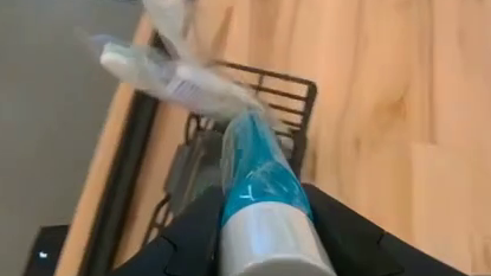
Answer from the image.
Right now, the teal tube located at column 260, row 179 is 2.1 cm from the gripper tips.
